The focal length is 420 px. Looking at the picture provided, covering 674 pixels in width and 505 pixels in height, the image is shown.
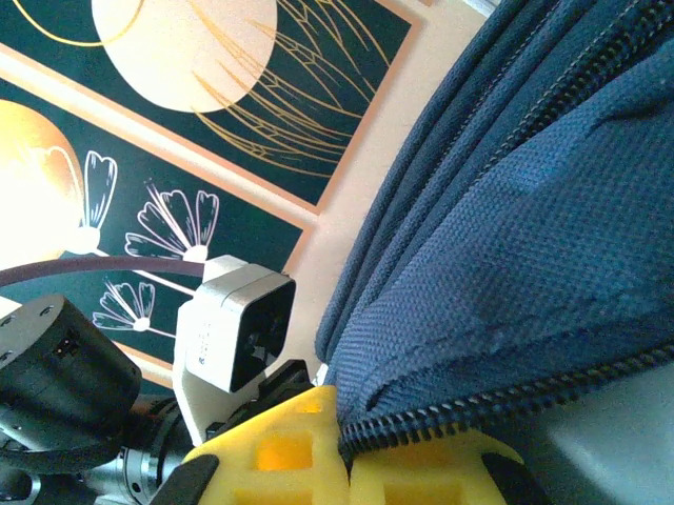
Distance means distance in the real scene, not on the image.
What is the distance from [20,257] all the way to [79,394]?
1.883ft

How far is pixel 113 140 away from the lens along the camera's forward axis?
23.78 inches

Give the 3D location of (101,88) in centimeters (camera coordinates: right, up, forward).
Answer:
(-33.4, 23.9, 58.6)

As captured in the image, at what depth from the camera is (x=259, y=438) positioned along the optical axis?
2.77 inches

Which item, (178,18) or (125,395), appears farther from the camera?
(178,18)

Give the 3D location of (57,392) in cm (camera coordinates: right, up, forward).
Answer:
(-12.0, -5.9, 17.7)

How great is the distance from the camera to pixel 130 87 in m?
0.590

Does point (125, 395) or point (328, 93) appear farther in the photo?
point (328, 93)

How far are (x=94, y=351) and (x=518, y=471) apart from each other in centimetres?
19.4

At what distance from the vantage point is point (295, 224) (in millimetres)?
662

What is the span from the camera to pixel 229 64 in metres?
0.599

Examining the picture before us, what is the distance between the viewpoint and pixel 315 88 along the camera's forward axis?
0.619m

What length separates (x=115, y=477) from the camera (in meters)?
0.204

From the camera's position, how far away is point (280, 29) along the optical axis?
595 mm

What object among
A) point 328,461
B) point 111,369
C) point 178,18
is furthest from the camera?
point 178,18

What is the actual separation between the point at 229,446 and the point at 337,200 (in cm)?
60.4

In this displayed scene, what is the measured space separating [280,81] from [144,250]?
1.092 ft
